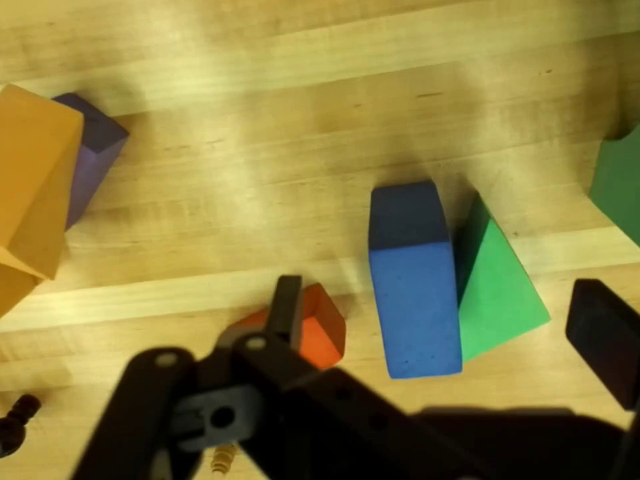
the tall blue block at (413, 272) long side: 102 millimeters
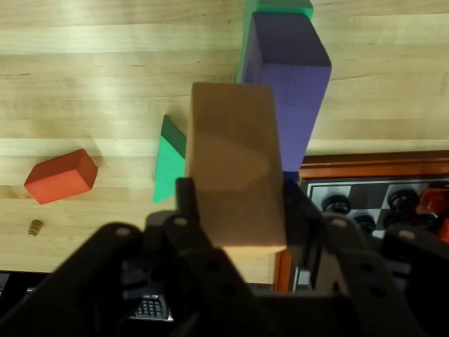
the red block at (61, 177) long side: 85 millimeters
